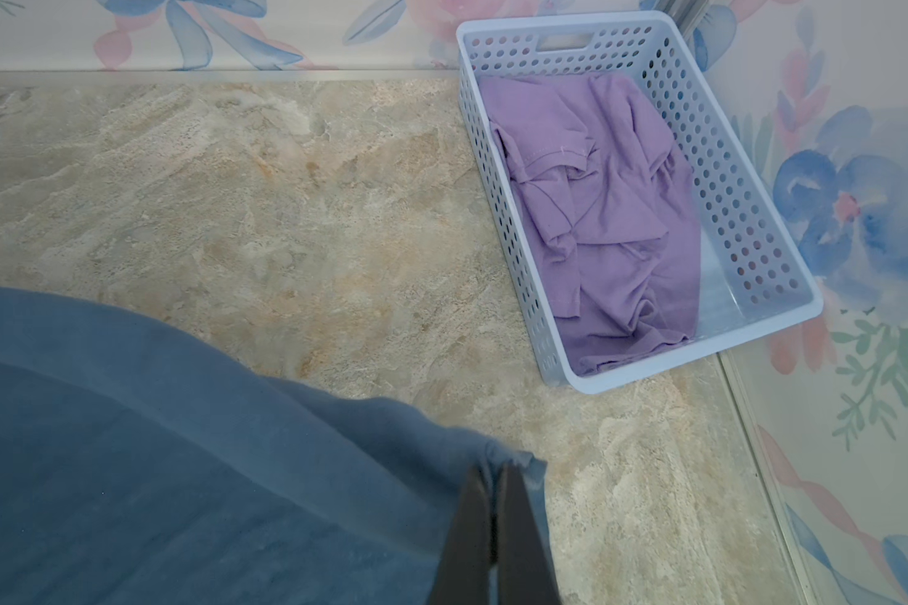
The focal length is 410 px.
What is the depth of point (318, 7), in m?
0.419
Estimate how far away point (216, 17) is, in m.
0.406
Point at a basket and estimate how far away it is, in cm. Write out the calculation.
Pixel: (757, 288)
Opposite edges: (573, 15), (689, 360)
Size in pixels = √((689 - 573)² + (360 - 15)²) = 364 px
Physical size ≈ 34.4 cm
Depth = focal length · physical size / size in pixels = 410 · 34.4 / 364 = 38.7 cm
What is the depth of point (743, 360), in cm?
44.7
